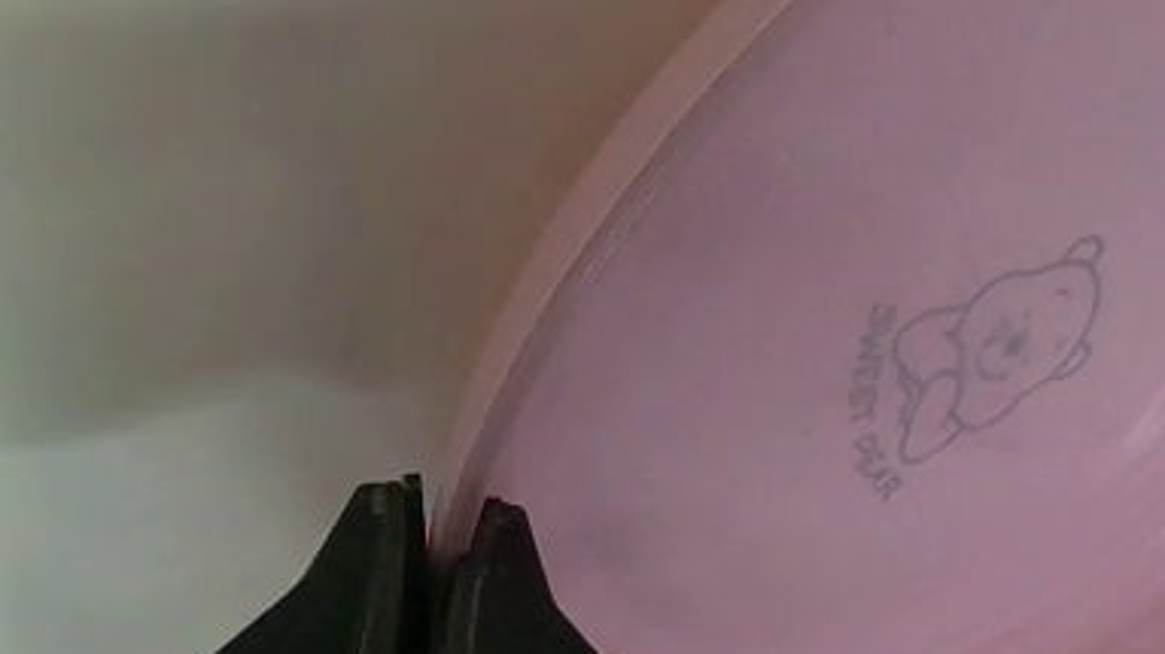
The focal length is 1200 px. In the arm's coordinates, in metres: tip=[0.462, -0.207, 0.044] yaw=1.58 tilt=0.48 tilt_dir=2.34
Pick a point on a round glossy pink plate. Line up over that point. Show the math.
Round glossy pink plate: pixel (980, 336)
Where the gripper would land: (398, 455)
Offset right in the picture: about 0.085 m
Offset up in the picture: about 0.009 m
Picture right, in the arm's axes = (cos(yaw), sin(yaw)) = (cos(1.58), sin(1.58)) = (-0.009, 1.000)
Picture up, in the arm's axes = (-sin(yaw), cos(yaw)) = (-1.000, -0.009)
Move = offset right * picture right + offset up * picture up = 0.085 * (-0.009, 1.000) + 0.009 * (-1.000, -0.009) = (-0.010, 0.085) m
New position = tip + move = (0.462, -0.207) + (-0.010, 0.085) = (0.452, -0.122) m
Length of the move = sqrt((-0.010)^2 + 0.085^2) = 0.086 m
Lined up to begin with (within 0.02 m)? 0.086 >= 0.02, so no
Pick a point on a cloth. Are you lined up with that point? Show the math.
Cloth: pixel (68, 74)
Where the gripper would land: (398, 455)
Offset right in the picture: about -0.033 m
Offset up in the picture: about 0.056 m
Picture right, in the arm's axes = (cos(yaw), sin(yaw)) = (cos(1.58), sin(1.58)) = (-0.009, 1.000)
Picture up, in the arm's axes = (-sin(yaw), cos(yaw)) = (-1.000, -0.009)
Move = offset right * picture right + offset up * picture up = -0.033 * (-0.009, 1.000) + 0.056 * (-1.000, -0.009) = (-0.056, -0.034) m
New position = tip + move = (0.462, -0.207) + (-0.056, -0.034) = (0.406, -0.241) m
Length of the move = sqrt((-0.056)^2 + (-0.034)^2) = 0.066 m
Lined up (within 0.02 m)? 0.066 >= 0.02, so no
